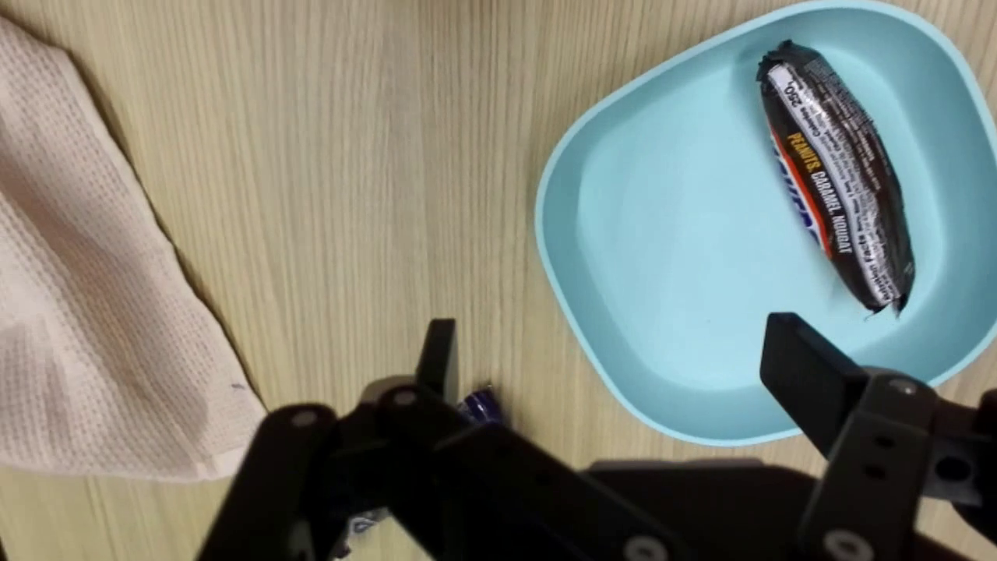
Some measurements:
real length of the candy bar, in centimetres? A rough figure will do.

roughly 13 centimeters

depth from camera for the tray
Report lengths in centimetres. A rough figure will do.

roughly 29 centimeters

what is distance between the tray at x=661, y=234 and the candy bar at x=840, y=180
Report lengths in centimetres. A rough figure will do.

roughly 8 centimeters

